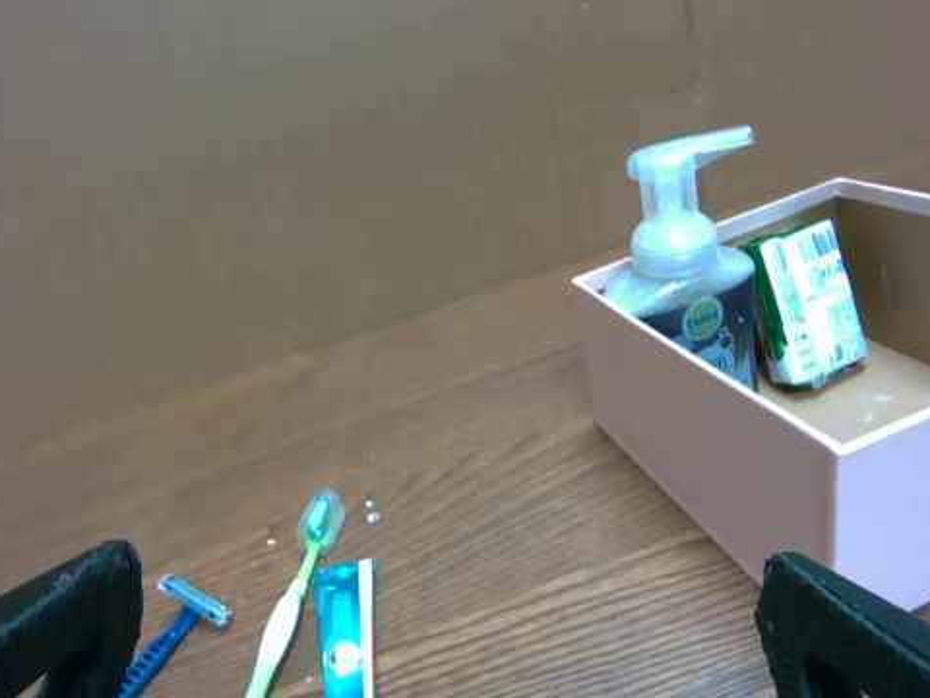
Prompt: In the left-right direction, how far is the green plastic toothbrush from the fingers (cm)?
Response: left: 7.9 centimetres

Prompt: Is the gripper currently to the right of the square white cardboard box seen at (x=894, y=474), so that it must move left? (yes/no)
Response: no

Prompt: Along the gripper's forward direction, how far do the fingertips have left to the green plastic toothbrush (cm)?
Response: roughly 21.9 centimetres

Prompt: Would moving the gripper 7.1 centimetres in its pointing direction leave it still before the square white cardboard box? (yes/no)
Response: yes

